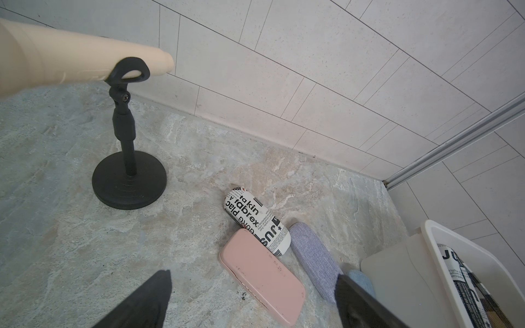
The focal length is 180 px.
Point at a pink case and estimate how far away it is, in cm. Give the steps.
Location: (250, 262)
Opposite edges: (228, 241), (299, 312)
Size in the image = sqrt((299 - 228)^2 + (312 - 241)^2) = 100 px
True size ≈ 16.1 cm
Depth = focal length * true size / size in the image = 180 * 16.1 / 100 = 29.0 cm
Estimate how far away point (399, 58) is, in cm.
41.8
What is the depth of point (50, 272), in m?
0.234
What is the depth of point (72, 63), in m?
0.135
